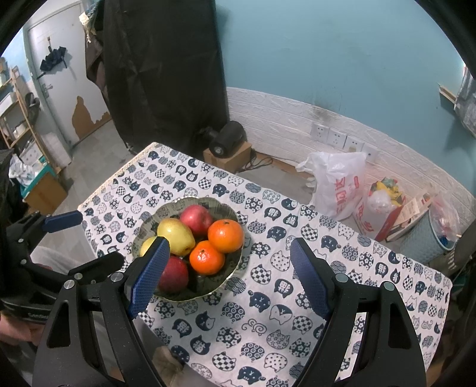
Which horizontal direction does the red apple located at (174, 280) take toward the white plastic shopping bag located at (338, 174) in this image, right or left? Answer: right
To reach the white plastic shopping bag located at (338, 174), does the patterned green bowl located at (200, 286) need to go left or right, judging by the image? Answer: right
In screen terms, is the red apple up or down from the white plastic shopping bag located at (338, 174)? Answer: down
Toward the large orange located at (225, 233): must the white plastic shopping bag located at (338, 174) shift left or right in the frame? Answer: left
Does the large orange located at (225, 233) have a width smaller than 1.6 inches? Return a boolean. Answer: False
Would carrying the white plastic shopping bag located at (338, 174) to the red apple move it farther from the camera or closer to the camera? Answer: closer
